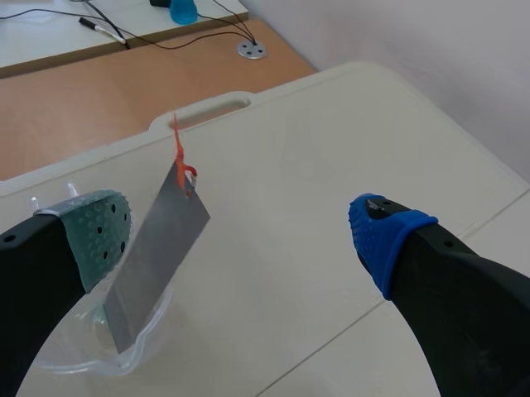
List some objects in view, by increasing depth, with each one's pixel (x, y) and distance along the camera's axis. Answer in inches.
1. gray metal sheet: [174, 222], 6.7 in
2. clear plastic container: [83, 341], 9.2 in

